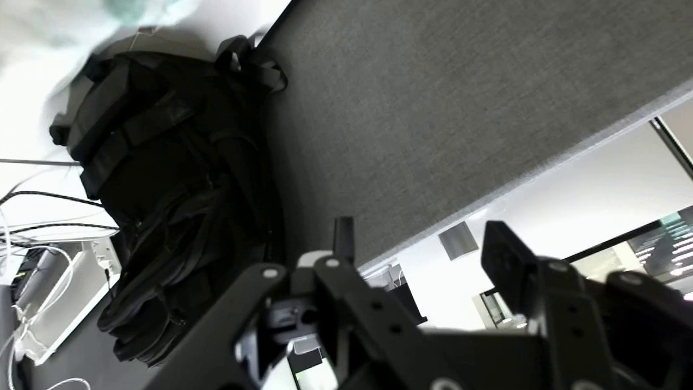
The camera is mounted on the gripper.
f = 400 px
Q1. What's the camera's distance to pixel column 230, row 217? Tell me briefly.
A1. Approximately 20.0 inches.

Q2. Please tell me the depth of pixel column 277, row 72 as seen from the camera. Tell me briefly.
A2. Pixel column 277, row 72 sits about 25.8 inches away.

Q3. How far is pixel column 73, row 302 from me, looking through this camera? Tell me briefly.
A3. The depth is 48.4 inches.

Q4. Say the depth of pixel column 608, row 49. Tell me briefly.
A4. The camera is 14.6 inches from pixel column 608, row 49.

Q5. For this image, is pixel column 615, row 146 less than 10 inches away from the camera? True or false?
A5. false

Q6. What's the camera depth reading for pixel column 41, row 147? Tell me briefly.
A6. Looks like 26.8 inches.

